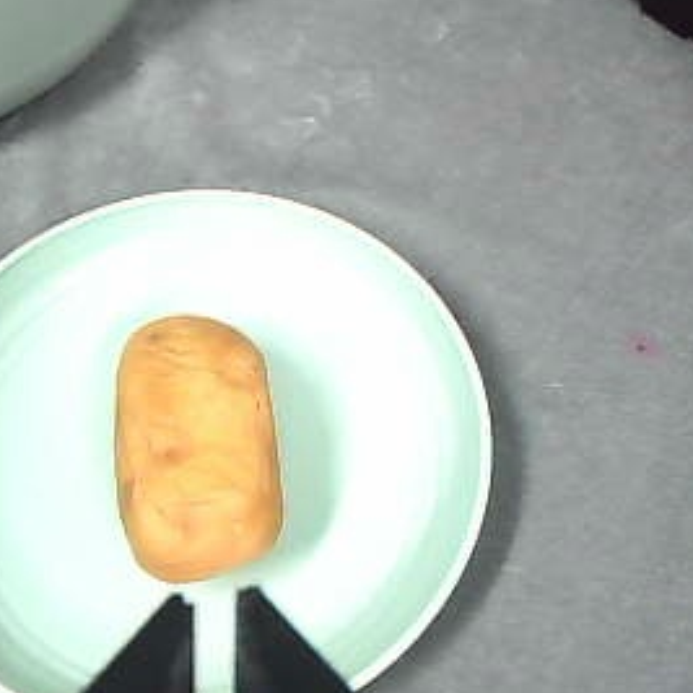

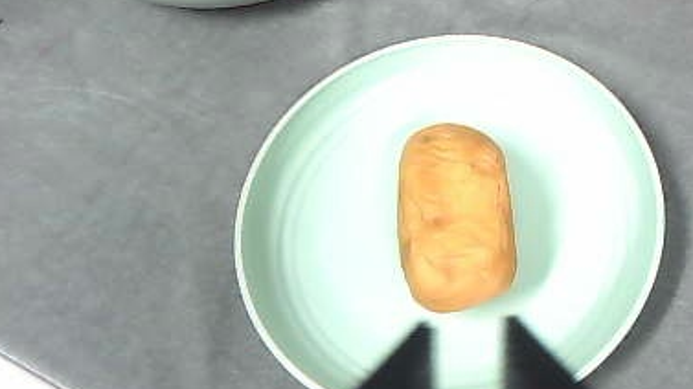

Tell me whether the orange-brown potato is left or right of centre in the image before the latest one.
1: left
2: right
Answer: 1
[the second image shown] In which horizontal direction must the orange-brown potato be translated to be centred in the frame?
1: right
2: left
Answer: 2
